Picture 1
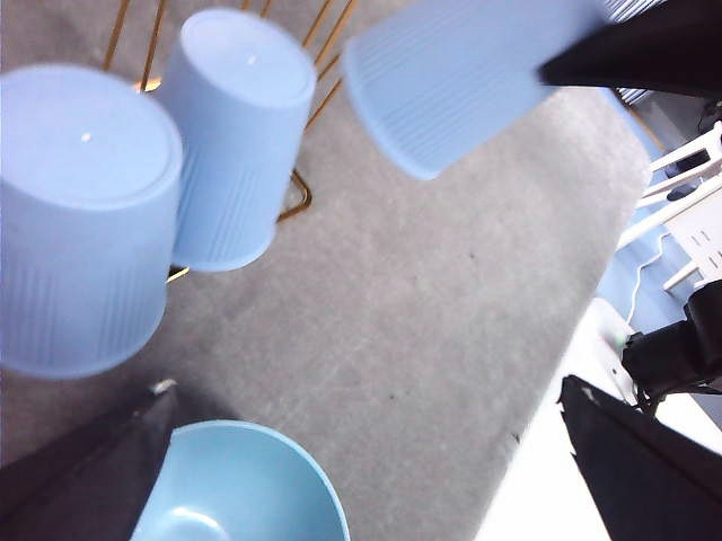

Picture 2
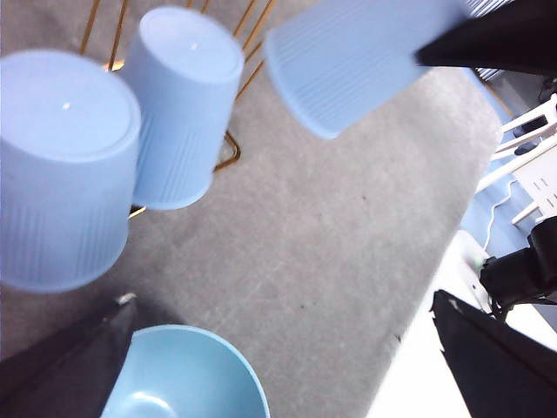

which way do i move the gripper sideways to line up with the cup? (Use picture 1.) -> left
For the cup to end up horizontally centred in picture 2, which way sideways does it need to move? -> right
